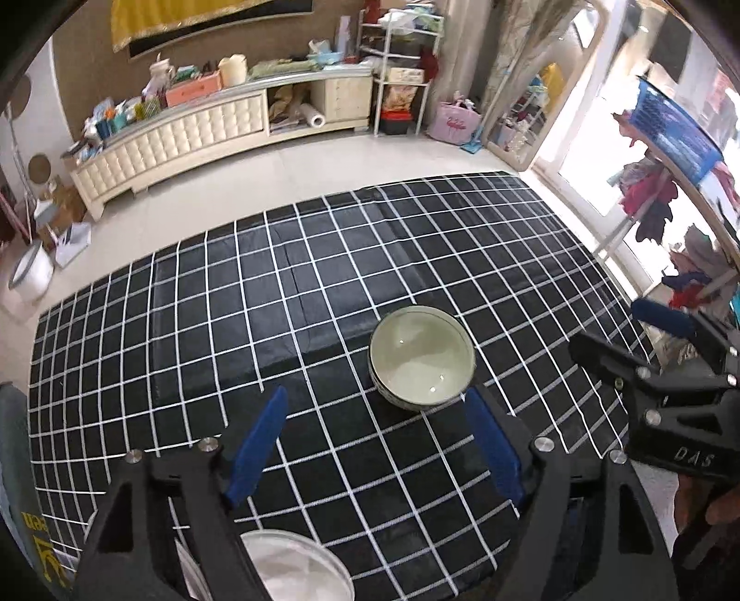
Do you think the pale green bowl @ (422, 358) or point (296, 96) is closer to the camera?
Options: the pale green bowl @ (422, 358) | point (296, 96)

the pale green bowl @ (422, 358)

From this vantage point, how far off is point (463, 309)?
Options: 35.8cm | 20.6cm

35.8cm

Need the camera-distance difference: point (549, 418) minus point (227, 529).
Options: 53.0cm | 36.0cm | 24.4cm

24.4cm

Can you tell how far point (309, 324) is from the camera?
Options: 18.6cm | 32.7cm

32.7cm

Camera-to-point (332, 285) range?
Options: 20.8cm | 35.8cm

35.8cm

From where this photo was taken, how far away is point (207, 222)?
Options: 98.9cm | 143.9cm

98.9cm

